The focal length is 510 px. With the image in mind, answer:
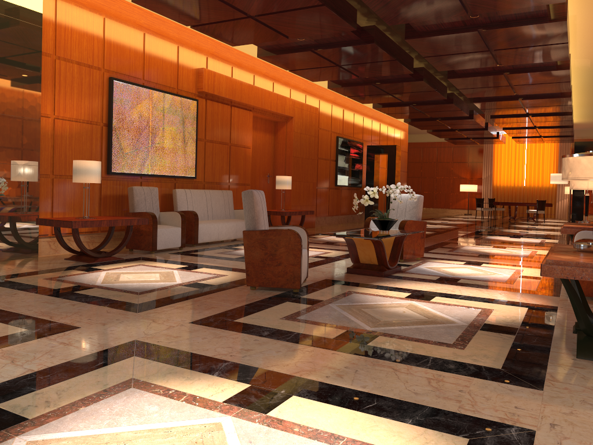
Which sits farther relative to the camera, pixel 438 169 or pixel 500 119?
pixel 438 169

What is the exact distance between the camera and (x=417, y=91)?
11.5 meters

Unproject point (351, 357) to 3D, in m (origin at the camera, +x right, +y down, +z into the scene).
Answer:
(0.32, 0.91, 3.02)

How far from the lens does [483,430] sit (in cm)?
213

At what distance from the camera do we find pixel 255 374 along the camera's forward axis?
106 inches

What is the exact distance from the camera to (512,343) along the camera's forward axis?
133 inches

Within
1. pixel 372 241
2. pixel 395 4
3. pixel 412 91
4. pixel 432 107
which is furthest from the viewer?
pixel 432 107

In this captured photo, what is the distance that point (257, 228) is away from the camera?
5.00 meters

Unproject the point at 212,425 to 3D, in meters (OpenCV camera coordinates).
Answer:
(-0.34, 0.91, 2.10)

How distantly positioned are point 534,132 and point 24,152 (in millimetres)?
16990

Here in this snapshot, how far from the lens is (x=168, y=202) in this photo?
8.87 meters

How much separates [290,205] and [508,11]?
6.92 metres

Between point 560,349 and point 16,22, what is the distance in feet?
22.2

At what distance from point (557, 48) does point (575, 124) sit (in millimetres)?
16350

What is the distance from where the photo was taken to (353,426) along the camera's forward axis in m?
2.13

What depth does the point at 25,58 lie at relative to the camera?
6.45 meters

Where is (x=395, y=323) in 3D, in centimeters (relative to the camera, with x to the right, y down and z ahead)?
(74, 91, 384)

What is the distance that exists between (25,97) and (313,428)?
6031mm

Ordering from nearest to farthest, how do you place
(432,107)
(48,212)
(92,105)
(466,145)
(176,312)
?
(176,312), (48,212), (92,105), (432,107), (466,145)

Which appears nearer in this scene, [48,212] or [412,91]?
[48,212]

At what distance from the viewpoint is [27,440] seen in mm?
1934

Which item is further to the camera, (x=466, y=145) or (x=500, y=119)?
(x=466, y=145)

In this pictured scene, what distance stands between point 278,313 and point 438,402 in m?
1.84
